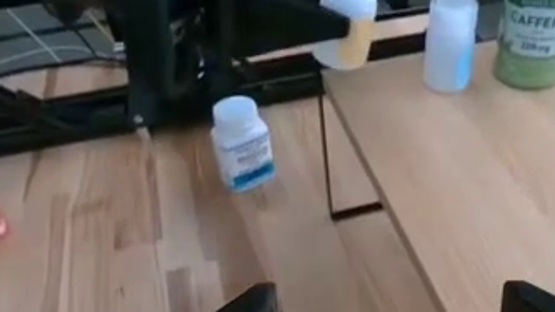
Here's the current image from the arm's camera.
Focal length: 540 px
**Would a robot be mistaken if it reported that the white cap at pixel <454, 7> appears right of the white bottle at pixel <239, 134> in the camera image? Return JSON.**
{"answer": "no"}

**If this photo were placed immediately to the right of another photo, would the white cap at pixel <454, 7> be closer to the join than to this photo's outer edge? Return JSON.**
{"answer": "no"}

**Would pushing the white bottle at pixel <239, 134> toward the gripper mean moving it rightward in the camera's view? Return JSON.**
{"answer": "yes"}

